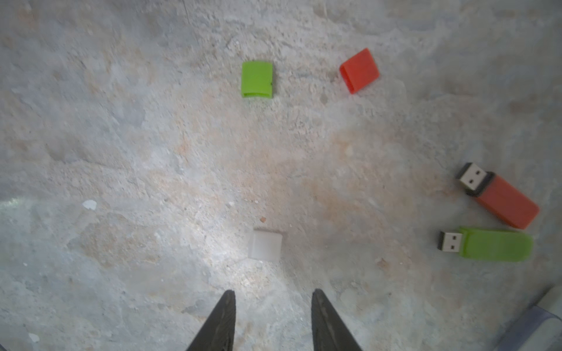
**Question:** Reading the scene left to right like a line of text, which comes first, the red cap at (358, 70) or the green cap at (256, 70)? Format: JSON
**Answer:** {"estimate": "the green cap"}

**Question:** A lid slides in horizontally and hides the green cap at (256, 70) only after hiding the red cap at (358, 70). From which side of the image does it enter: right or left? Format: JSON
**Answer:** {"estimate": "right"}

